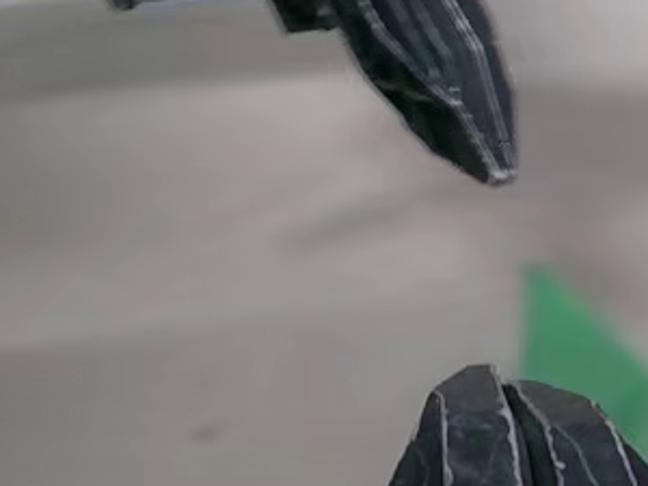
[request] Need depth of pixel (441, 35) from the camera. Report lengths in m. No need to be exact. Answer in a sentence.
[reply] Pixel (441, 35) is at a depth of 0.19m.
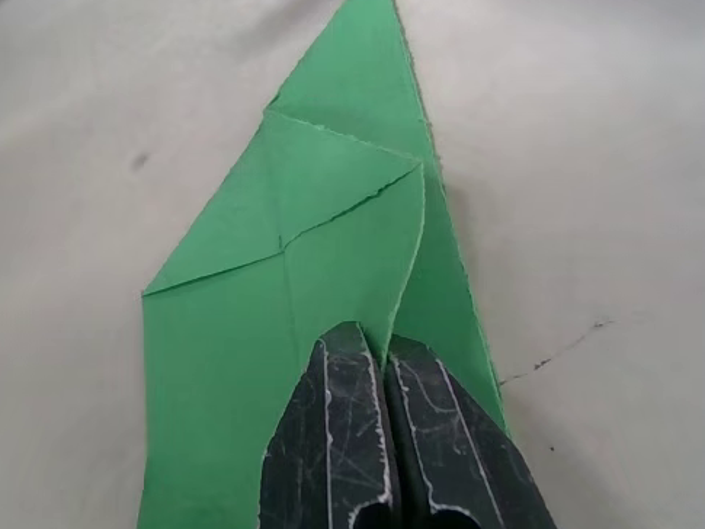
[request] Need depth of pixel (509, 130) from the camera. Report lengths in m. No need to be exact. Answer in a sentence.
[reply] Pixel (509, 130) is at a depth of 0.11m.
